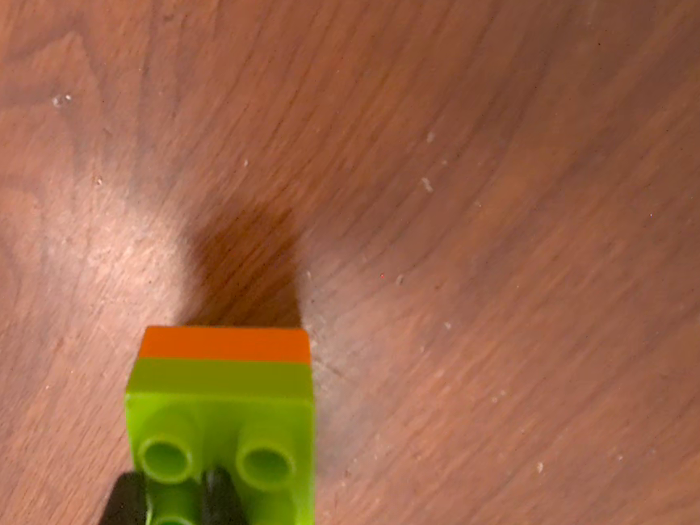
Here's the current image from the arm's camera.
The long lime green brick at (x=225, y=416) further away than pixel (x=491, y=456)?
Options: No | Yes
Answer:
No
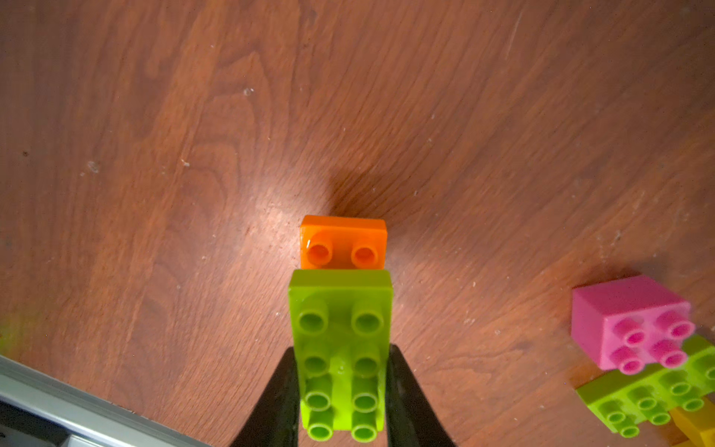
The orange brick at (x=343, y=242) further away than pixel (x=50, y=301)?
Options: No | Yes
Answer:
No
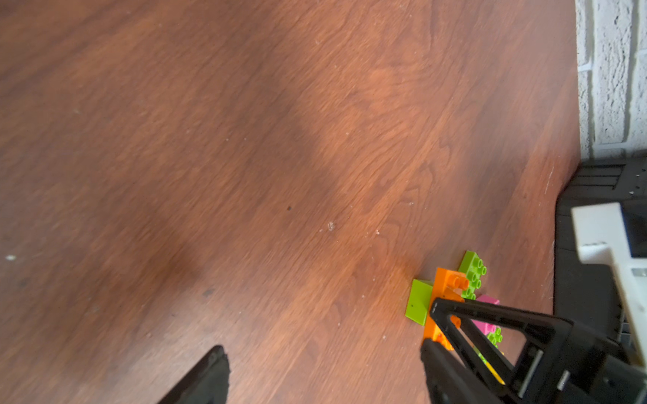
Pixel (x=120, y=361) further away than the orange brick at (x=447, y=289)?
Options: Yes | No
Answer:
No
